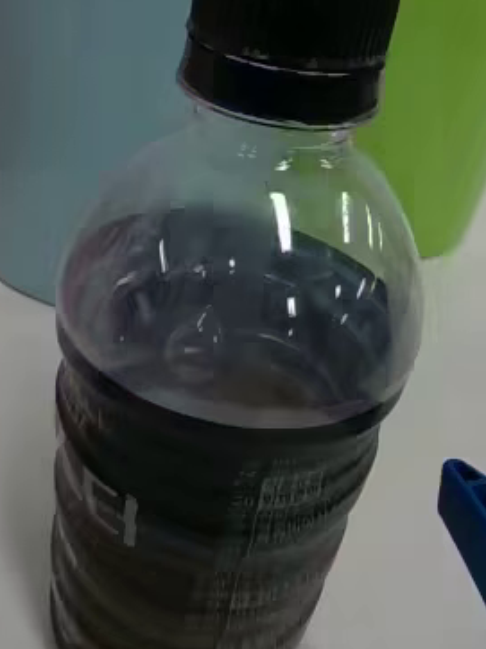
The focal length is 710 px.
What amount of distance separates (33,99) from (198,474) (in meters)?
0.19

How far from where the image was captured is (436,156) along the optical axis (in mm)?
361

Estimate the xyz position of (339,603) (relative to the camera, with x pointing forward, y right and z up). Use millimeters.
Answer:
(226, 30, -86)

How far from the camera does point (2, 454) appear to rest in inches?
9.76

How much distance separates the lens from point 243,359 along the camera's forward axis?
0.11 m

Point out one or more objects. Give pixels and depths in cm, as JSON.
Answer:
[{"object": "bottle", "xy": [230, 427], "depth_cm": 11.2}]

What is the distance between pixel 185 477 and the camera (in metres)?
0.12

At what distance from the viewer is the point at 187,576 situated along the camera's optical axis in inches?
5.37

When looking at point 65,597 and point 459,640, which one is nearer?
point 65,597

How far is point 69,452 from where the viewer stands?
0.454 ft

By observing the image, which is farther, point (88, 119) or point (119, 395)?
point (88, 119)

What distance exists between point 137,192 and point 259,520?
6.1 centimetres

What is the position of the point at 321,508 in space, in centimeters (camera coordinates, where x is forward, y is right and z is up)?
(13.3, 1.4, -3.4)

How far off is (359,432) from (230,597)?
4.5 centimetres

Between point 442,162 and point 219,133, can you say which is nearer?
point 219,133

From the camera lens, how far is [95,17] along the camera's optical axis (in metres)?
0.24

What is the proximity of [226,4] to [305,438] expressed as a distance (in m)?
0.07

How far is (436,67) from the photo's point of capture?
0.33 m
